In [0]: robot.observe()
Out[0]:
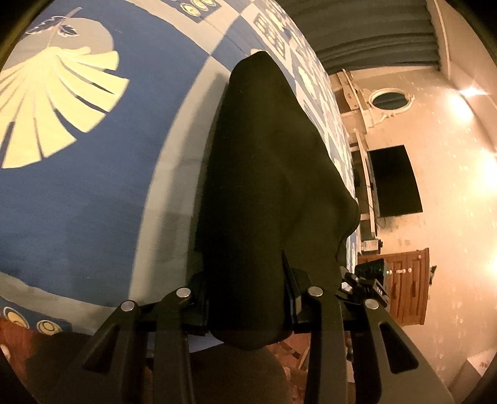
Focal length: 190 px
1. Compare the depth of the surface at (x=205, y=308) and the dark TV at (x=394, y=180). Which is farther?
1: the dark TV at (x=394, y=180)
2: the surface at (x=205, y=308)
1
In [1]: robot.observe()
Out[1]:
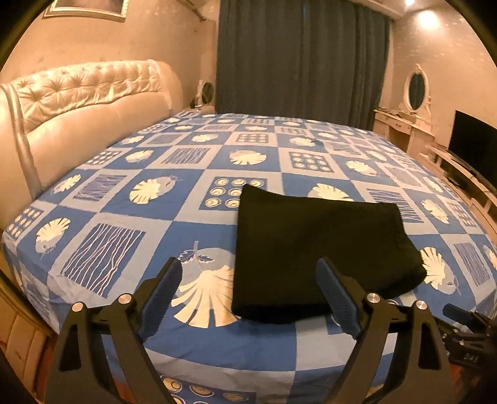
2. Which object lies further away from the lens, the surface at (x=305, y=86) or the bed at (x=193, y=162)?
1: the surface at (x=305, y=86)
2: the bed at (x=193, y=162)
1
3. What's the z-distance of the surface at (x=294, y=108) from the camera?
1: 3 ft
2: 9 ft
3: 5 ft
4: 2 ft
2
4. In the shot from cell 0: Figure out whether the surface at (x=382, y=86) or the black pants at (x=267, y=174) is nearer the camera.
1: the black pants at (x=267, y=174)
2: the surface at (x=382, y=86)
1
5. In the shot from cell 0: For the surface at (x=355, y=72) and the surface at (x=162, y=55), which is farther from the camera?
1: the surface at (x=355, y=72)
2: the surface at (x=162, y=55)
1
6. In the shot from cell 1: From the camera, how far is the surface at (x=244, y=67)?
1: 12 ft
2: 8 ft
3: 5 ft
2
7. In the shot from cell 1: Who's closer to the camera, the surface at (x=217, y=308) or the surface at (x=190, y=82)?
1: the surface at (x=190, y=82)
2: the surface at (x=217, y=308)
2
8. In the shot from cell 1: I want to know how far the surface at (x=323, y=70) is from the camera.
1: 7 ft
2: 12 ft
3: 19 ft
1
